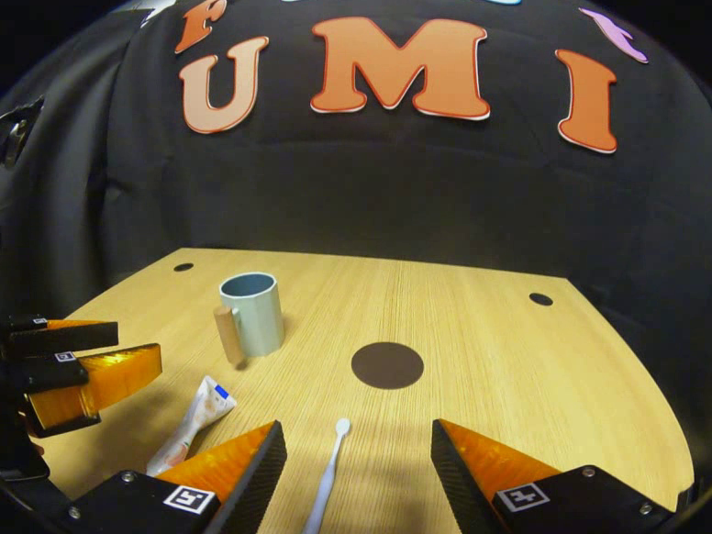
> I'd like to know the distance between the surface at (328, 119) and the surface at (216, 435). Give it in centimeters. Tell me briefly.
The Euclidean distance from the surface at (328, 119) to the surface at (216, 435) measures 67.5 centimeters.
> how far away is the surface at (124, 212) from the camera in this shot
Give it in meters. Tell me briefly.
The surface at (124, 212) has a depth from the camera of 0.648 meters.
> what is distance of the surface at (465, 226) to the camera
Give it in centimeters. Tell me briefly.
The z-distance from the camera to the surface at (465, 226) is 62.4 centimeters.
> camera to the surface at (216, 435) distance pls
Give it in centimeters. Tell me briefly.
Seen from the camera, the surface at (216, 435) lies at a depth of 22.4 centimeters.
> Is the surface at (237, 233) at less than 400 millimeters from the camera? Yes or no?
No
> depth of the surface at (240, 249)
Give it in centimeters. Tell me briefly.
The distance between the lens and the surface at (240, 249) is 84.0 centimeters.
